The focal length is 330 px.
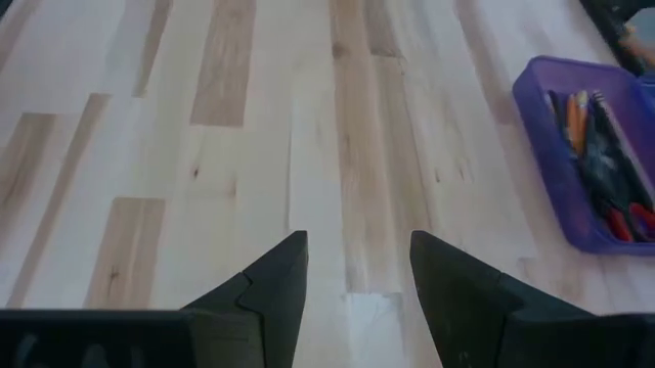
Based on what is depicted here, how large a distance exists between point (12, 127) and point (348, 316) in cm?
30.4

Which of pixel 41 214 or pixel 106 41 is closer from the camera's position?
pixel 41 214

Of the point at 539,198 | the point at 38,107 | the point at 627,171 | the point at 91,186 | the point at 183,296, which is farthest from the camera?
the point at 627,171

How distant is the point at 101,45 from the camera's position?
31.9 centimetres

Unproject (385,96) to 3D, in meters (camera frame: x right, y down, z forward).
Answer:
(0.059, -0.095, 0.350)

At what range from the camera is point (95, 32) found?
326 mm

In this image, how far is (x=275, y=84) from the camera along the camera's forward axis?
332 mm

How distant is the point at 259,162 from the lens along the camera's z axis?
28.8cm

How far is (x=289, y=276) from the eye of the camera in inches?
2.97

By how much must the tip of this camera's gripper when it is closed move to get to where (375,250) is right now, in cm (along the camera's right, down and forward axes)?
(2.6, 3.3, 15.8)

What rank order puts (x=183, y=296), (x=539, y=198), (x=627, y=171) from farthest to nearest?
1. (x=627, y=171)
2. (x=539, y=198)
3. (x=183, y=296)

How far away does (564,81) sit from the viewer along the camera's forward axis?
38.5 cm

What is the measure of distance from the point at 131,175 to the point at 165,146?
3.5 cm

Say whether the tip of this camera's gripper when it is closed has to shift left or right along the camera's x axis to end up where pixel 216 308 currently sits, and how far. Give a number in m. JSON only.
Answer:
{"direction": "left", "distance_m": 0.030}

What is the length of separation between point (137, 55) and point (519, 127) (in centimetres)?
40.1

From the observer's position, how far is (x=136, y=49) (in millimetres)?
324

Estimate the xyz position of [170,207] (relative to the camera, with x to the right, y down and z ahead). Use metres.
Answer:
(-0.123, 0.015, 0.256)

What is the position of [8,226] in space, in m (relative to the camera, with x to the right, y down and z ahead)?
(-0.223, 0.027, 0.230)

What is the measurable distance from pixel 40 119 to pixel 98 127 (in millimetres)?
45

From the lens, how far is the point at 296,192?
0.280 meters

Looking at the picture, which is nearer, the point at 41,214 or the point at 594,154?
the point at 41,214

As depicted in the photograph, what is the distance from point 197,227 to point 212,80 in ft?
0.498

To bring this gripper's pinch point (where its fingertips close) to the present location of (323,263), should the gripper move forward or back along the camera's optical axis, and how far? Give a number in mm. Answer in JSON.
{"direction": "forward", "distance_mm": 147}

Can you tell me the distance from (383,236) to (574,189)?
17.5 centimetres

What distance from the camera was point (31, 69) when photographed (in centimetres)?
29.4

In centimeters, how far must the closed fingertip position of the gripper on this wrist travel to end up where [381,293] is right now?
15.9
